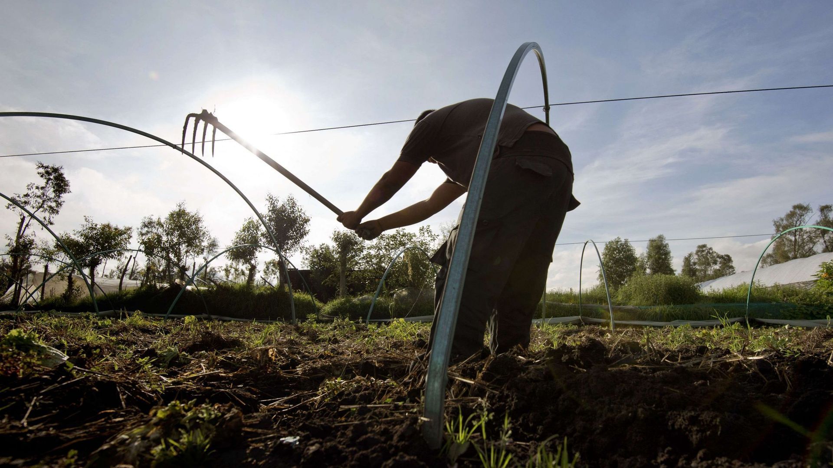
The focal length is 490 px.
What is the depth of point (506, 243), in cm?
179.6
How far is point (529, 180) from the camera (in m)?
1.866
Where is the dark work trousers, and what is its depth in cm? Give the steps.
Position in the image: (509, 246)
Edge pixels: (464, 357), (547, 134)
Span in the image = √((547 − 464)² + (357 − 134)²) = 238 px
Physical span ≈ 90.1 cm
Distance = focal length × physical span / span in the image = 490 × 90.1 / 238 = 185.5 cm
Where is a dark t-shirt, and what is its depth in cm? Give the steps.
Position in the image: (460, 136)
Edge pixels: (399, 156), (531, 115)
Span in the image = √((531 − 399)² + (156 − 115)²) = 138 px
Physical span ≈ 58.4 cm
Distance = focal length × physical span / span in the image = 490 × 58.4 / 138 = 207.4 cm
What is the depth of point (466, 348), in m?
1.741
